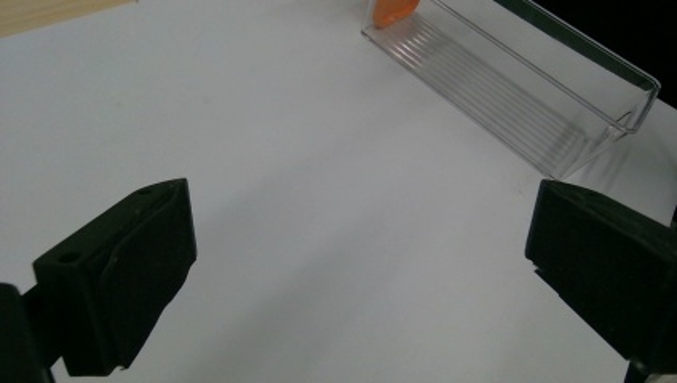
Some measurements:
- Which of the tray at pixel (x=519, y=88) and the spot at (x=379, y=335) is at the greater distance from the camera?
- The tray at pixel (x=519, y=88).
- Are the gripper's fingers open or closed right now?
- Open, fingers wide apart
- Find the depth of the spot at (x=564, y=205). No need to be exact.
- 0.08m.
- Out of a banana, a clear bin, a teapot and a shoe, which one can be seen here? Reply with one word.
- Bin
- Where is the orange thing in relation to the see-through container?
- Inside it, at one end
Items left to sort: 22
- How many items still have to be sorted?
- 22 items
